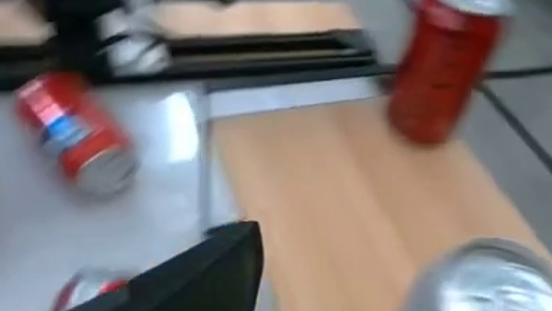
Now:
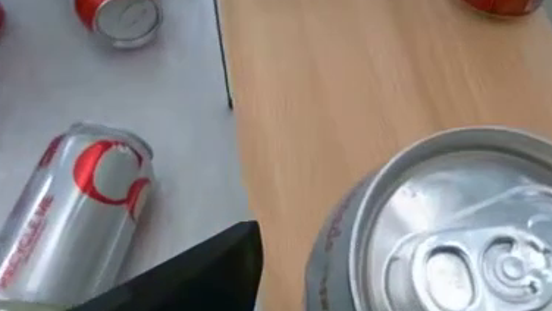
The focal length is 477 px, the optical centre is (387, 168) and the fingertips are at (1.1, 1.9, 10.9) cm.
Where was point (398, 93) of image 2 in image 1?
[370, 216]
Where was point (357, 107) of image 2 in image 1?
[343, 231]
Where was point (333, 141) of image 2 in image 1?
[332, 259]
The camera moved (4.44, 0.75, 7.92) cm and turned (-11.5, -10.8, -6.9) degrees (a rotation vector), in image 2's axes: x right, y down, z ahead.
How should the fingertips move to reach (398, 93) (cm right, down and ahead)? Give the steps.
Same point in image 1: (370, 216)
Lens distortion: small
Corrected for the turn = (370, 216) rotated by (11.5, 10.8, 6.9) degrees = (461, 123)
Shift in x = 461 - 398 = 63 px
Pixels from centre = 461 - 387 = 74 px
Depth = (focal length * move right - pixels from centre * move ahead) / shift = (477 * 4.44 - 74 * 7.92) / 63 = (2117.88 - 586.08) / 63 = 1531.8 / 63 = 24.3 cm
Right of the camera = (x - centre x) * depth / focal length = (398 - 387) * 24.3 / 477 = 0.6 cm
Down from the camera = (y - centre y) * depth / focal length = (93 - 168) * 24.3 / 477 = -3.8 cm
From the fingertips = (right, down, depth) - fingertips = (0.6, -3.8, 24.3) - (1.1, 1.9, 10.9) = (-0.5, -5.7, 13.4) cm
Between the fingers? no
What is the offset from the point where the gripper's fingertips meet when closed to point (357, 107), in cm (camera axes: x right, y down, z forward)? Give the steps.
Same point in image 1: (343, 231)
Lens distortion: small
Corrected for the turn = (343, 231) rotated by (11.5, 10.8, 6.9) degrees = (432, 135)
Shift in x = 432 - 357 = 75 px
Pixels from centre = 432 - 387 = 45 px
Depth = (focal length * move right - pixels from centre * move ahead) / shift = (477 * 4.44 - 45 * 7.92) / 75 = (2117.88 - 356.4) / 75 = 1761.48 / 75 = 23.5 cm
Right of the camera = (x - centre x) * depth / focal length = (357 - 387) * 23.5 / 477 = -1.5 cm
Down from the camera = (y - centre y) * depth / focal length = (107 - 168) * 23.5 / 477 = -3.0 cm
From the fingertips = (right, down, depth) - fingertips = (-1.5, -3.0, 23.5) - (1.1, 1.9, 10.9) = (-2.6, -4.9, 12.6) cm
Between the fingers? no
